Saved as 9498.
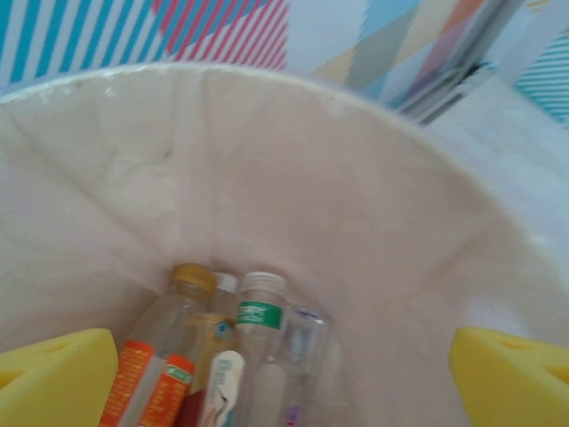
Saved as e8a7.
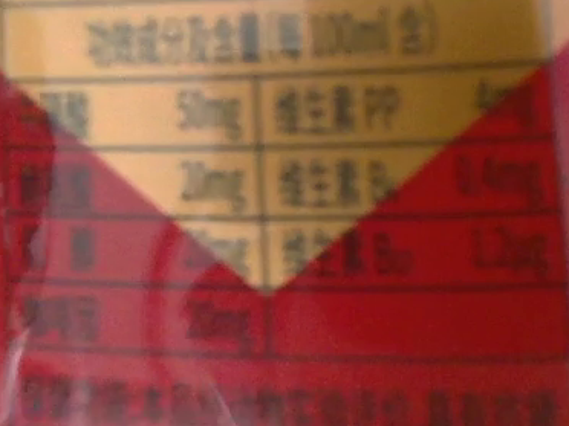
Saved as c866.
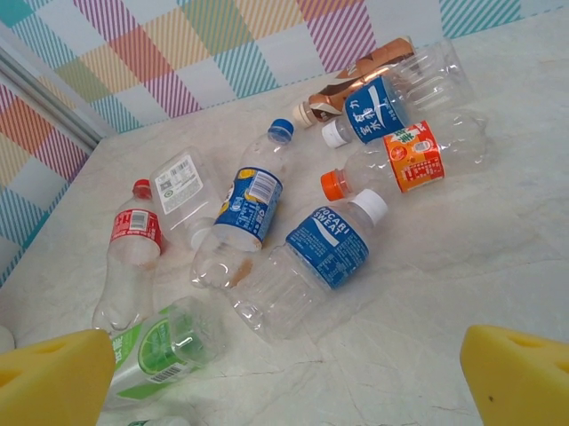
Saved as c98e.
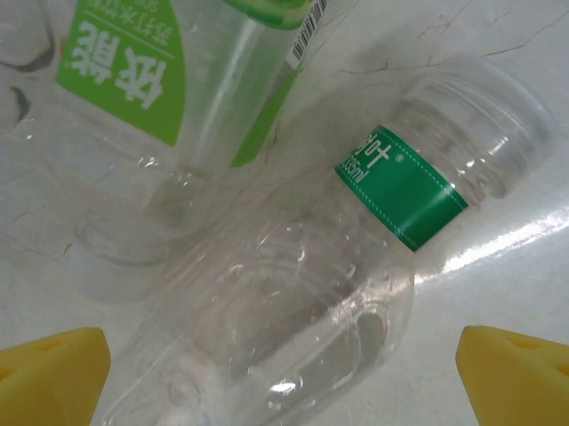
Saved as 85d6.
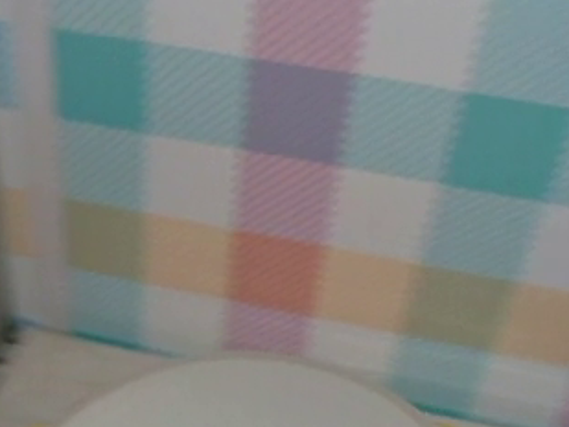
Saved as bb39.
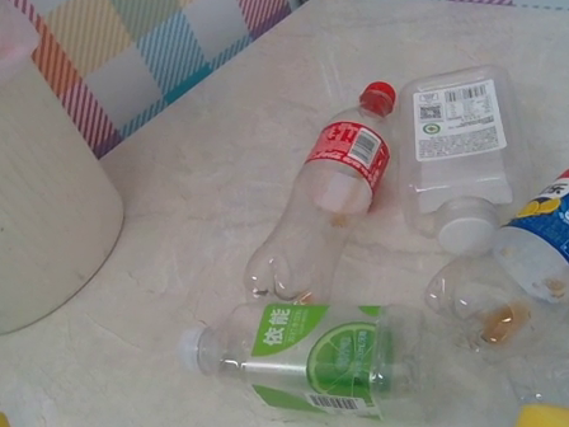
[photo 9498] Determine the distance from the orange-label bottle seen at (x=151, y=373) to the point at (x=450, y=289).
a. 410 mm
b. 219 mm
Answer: b.
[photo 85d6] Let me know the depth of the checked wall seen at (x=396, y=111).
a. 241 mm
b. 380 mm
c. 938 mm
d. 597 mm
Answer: d.
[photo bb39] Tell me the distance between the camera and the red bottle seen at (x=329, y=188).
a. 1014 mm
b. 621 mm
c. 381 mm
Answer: c.
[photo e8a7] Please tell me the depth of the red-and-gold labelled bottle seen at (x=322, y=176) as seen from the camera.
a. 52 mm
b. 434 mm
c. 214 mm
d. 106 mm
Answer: a.
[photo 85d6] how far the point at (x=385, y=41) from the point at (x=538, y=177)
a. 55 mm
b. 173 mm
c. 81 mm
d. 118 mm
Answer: b.
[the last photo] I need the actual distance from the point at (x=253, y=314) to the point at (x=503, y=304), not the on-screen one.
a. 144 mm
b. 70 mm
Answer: a.
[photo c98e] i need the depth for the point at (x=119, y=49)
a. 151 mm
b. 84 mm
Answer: b.
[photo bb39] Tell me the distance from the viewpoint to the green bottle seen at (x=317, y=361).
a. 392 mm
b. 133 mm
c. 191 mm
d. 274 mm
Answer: d.
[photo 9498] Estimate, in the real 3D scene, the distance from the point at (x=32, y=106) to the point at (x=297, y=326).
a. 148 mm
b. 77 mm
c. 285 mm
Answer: c.
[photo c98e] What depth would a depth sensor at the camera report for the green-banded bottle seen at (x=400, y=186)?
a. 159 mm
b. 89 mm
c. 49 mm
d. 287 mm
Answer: b.
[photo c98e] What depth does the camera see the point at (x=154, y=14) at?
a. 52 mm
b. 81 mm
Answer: b.
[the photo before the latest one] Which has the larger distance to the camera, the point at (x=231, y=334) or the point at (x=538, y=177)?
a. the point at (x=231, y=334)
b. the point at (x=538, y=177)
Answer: a.
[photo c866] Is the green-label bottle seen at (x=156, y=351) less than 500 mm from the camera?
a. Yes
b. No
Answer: a.
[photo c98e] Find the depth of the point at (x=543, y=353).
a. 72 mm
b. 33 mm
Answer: a.
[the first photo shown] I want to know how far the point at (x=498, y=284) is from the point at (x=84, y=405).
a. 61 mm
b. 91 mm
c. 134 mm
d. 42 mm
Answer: c.
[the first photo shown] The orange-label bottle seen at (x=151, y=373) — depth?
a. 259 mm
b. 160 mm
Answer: a.
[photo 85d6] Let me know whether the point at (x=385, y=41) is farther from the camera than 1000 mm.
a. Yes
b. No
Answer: b.
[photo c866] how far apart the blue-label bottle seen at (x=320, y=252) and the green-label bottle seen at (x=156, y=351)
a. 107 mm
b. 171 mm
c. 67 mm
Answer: b.
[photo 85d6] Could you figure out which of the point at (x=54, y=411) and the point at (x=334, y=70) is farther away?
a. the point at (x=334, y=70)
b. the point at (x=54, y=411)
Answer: b.
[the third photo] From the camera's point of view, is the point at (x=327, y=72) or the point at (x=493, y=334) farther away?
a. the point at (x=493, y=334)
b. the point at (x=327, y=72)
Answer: b.
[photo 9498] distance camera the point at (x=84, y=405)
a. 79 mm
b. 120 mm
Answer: a.
